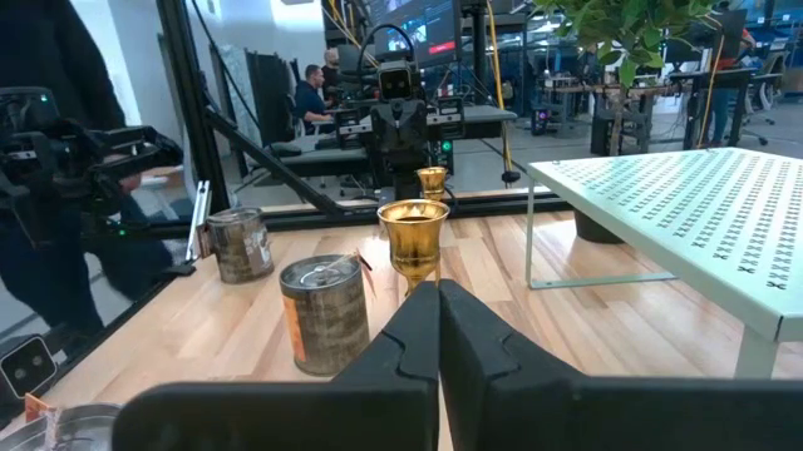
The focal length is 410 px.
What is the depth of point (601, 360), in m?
0.364
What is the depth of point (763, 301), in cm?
16.4
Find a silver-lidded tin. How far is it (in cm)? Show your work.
Pixel: (321, 279)
Edge pixels: (287, 321), (365, 308)
Size in pixels = sqrt((365 - 287)^2 + (321 - 308)^2) = 79 px
Actual size ≈ 6.9 cm
Depth = focal length * actual size / size in pixels = 410 * 6.9 / 79 = 35.8 cm
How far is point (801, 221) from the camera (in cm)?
24.5
